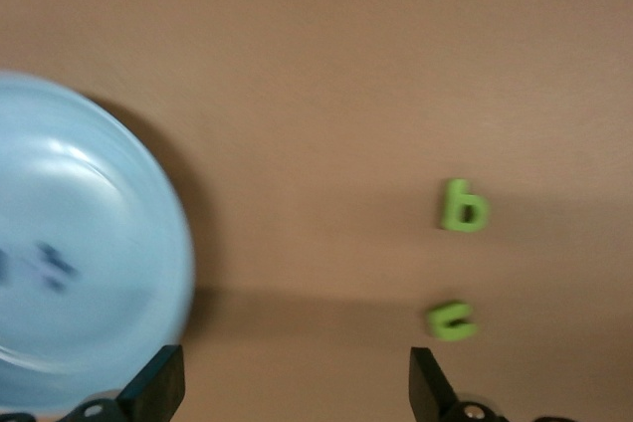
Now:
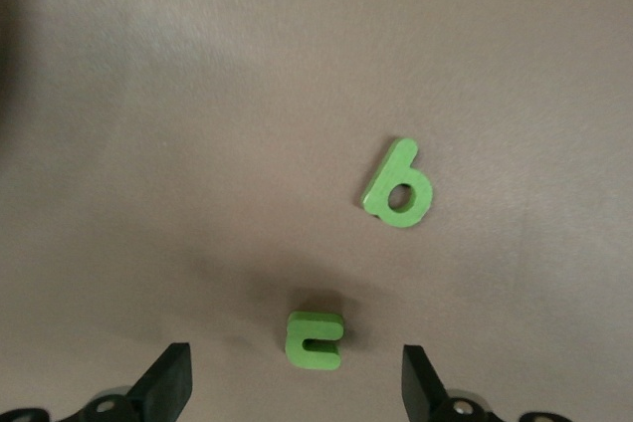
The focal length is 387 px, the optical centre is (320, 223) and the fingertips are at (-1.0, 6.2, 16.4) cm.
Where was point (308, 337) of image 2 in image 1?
[445, 320]
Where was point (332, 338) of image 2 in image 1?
[461, 315]
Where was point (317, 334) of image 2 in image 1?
[449, 317]
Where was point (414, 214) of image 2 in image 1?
[482, 220]
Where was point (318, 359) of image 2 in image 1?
[459, 331]
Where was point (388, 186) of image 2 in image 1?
[458, 211]
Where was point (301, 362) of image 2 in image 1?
[448, 338]
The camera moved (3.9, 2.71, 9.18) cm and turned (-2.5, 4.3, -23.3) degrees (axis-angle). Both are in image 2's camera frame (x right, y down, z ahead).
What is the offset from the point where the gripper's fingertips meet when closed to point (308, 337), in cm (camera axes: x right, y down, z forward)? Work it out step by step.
Same point in image 1: (445, 320)
Lens distortion: small
Without the rotation = (445, 320) rotated by (2.5, -4.3, 23.3) degrees = (370, 336)
Shift in x = 370 - 308 = 62 px
Pixels from centre = 370 - 320 = 50 px
Depth = (focal length * move right - pixels from centre * move ahead) / shift = (387 * 3.9 - 50 * 9.18) / 62 = (1509.3 - 459) / 62 = 1050.3 / 62 = 16.9 cm
Right of the camera = (x - centre x) * depth / focal length = (308 - 320) * 16.9 / 387 = -0.5 cm
Down from the camera = (y - centre y) * depth / focal length = (337 - 223) * 16.9 / 387 = 5.0 cm
From the fingertips = (right, down, depth) - fingertips = (-0.5, 5.0, 16.9) - (-1.0, 6.2, 16.4) = (0.5, -1.2, 0.5) cm
Between the fingers? maybe
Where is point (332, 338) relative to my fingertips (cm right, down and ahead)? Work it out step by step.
Same point in image 1: (461, 315)
Lens distortion: small
Without the rotation = (461, 315) rotated by (2.5, -4.3, 23.3) degrees = (386, 337)
Shift in x = 386 - 332 = 54 px
Pixels from centre = 386 - 320 = 66 px
Depth = (focal length * move right - pixels from centre * move ahead) / shift = (387 * 3.9 - 66 * 9.18) / 54 = (1509.3 - 605.88) / 54 = 903.42 / 54 = 16.7 cm
Right of the camera = (x - centre x) * depth / focal length = (332 - 320) * 16.7 / 387 = 0.5 cm
Down from the camera = (y - centre y) * depth / focal length = (338 - 223) * 16.7 / 387 = 5.0 cm
From the fingertips = (right, down, depth) - fingertips = (0.5, 5.0, 16.7) - (-1.0, 6.2, 16.4) = (1.5, -1.2, 0.3) cm
Between the fingers? maybe
